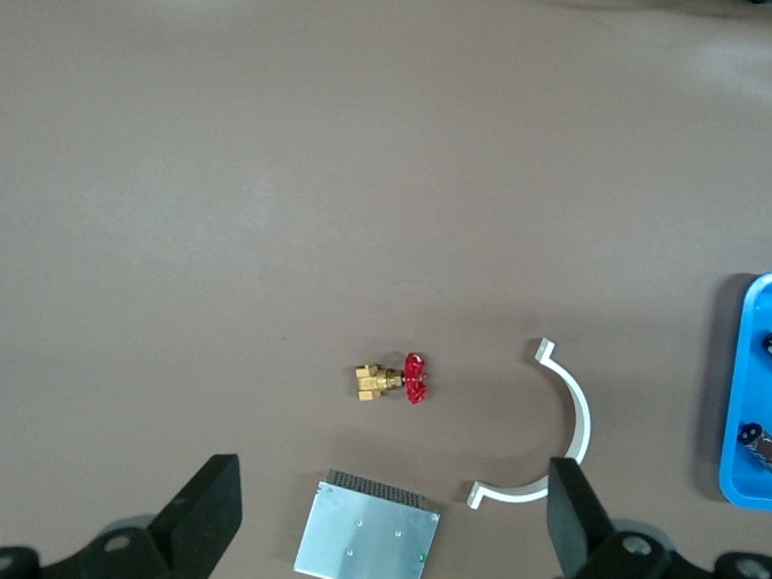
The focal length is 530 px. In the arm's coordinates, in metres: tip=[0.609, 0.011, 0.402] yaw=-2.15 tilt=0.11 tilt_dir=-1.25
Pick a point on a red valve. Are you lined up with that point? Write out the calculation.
Red valve: at (415, 363)
Going straight down, the gripper lands at: (392, 345)
Gap right in the image ≈ 0.023 m
Gap up in the image ≈ -0.015 m
Image right, in the arm's axes = (cos(yaw), sin(yaw)) = (cos(-2.15), sin(-2.15)) = (-0.547, -0.837)
Image up, in the arm's axes = (-sin(yaw), cos(yaw)) = (0.837, -0.547)
Move = gap right · image right + gap up · image up = 0.023 · (-0.547, -0.837) + (-0.015) · (0.837, -0.547) = (-0.025, -0.011) m
Target = tip + move = (0.609, 0.011) + (-0.025, -0.011) = (0.584, 0.000) m
Length of the move = √((-0.025)² + (-0.011)²) = 0.027 m
Lined up (within 0.02 m)? 0.027 ≥ 0.02, so no
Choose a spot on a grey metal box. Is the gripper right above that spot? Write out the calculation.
Grey metal box: at (370, 531)
Going straight down, the gripper lands at: (392, 345)
Gap right in the image ≈ -0.026 m
Gap up in the image ≈ -0.188 m
Image right, in the arm's axes = (cos(yaw), sin(yaw)) = (cos(-2.15), sin(-2.15)) = (-0.547, -0.837)
Image up, in the arm's axes = (-sin(yaw), cos(yaw)) = (0.837, -0.547)
Move = gap right · image right + gap up · image up = -0.026 · (-0.547, -0.837) + (-0.188) · (0.837, -0.547) = (-0.143, 0.125) m
Target = tip + move = (0.609, 0.011) + (-0.143, 0.125) = (0.466, 0.136) m
Length of the move = √((-0.143)² + 0.125²) = 0.190 m
Lined up (within 0.02 m)? 0.190 ≥ 0.02, so no
